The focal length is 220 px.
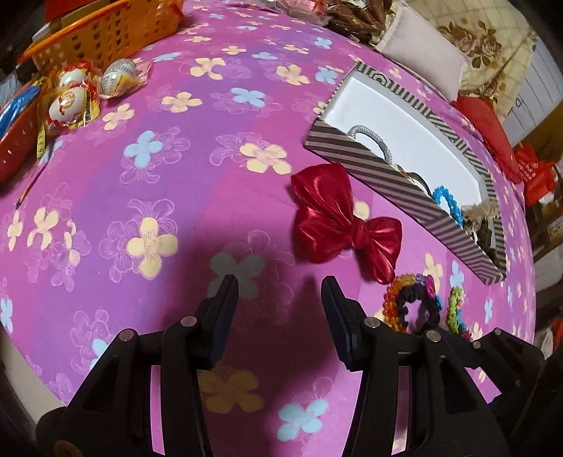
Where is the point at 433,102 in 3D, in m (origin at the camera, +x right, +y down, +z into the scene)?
(0.369, -0.305, 0.350)

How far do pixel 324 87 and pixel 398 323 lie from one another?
0.950ft

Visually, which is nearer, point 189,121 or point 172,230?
point 172,230

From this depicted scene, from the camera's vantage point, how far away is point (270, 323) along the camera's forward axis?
130 millimetres

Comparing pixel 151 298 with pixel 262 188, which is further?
pixel 262 188

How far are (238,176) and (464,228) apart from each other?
266 mm

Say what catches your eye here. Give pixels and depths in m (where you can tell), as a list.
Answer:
- red satin bow [345, 221]: 0.147 m
- orange basket [105, 31]
- red basket [13, 148]
- striped box [369, 168]: 0.171 m

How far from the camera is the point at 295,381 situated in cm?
11.8

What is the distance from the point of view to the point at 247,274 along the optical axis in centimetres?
13.8

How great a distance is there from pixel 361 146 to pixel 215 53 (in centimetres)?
26.2

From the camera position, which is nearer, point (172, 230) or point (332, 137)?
point (172, 230)

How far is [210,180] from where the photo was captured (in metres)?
0.16

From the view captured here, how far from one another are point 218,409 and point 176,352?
0.278 ft

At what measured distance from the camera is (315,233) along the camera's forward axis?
13.5 centimetres

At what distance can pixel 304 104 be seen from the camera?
0.713 feet

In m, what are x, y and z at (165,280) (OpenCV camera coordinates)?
(-0.073, 0.032, 0.124)

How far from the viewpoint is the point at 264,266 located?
0.469ft

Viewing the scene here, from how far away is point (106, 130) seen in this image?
150 millimetres
